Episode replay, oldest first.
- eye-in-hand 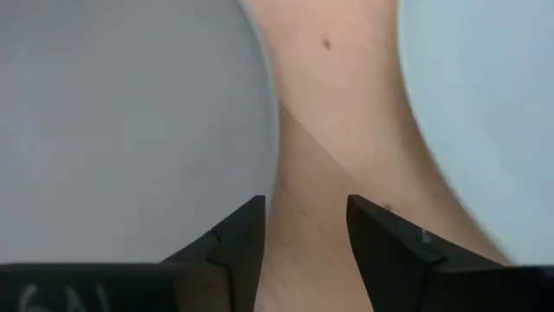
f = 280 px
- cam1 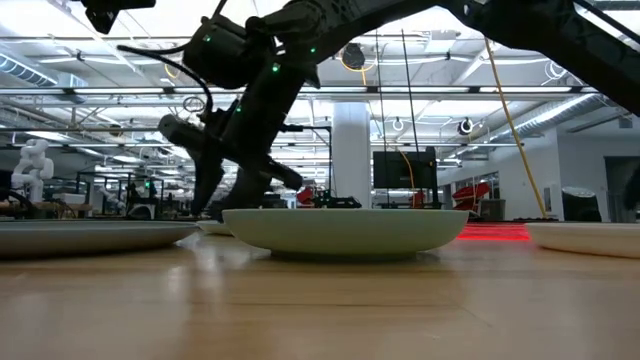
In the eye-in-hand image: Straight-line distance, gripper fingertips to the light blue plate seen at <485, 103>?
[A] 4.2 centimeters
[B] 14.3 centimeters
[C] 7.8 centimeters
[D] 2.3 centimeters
[C]
